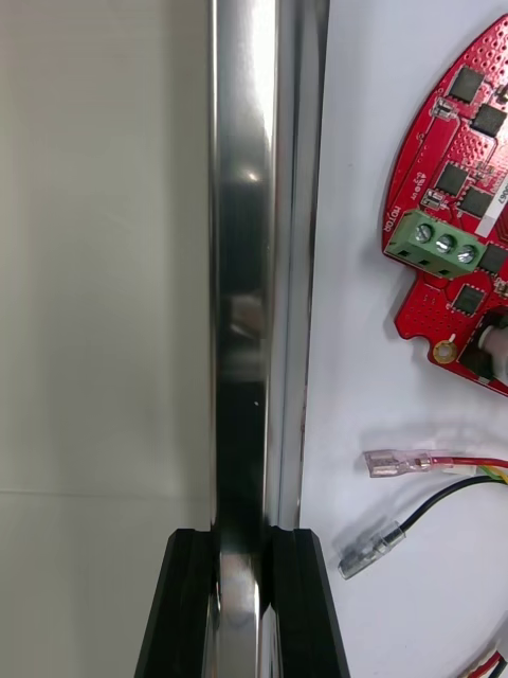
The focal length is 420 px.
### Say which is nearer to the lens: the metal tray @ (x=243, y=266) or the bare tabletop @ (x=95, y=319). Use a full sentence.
Of the metal tray @ (x=243, y=266) and the bare tabletop @ (x=95, y=319), the shallower in depth is the metal tray.

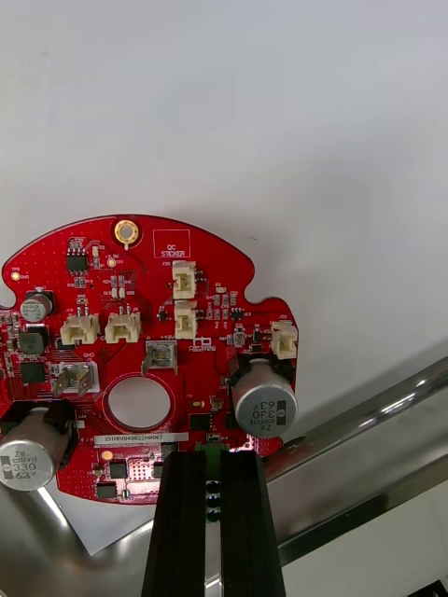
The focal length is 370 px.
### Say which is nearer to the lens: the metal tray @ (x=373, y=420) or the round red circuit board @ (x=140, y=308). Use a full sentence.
Of the metal tray @ (x=373, y=420) and the round red circuit board @ (x=140, y=308), the shallower in depth is the round red circuit board.

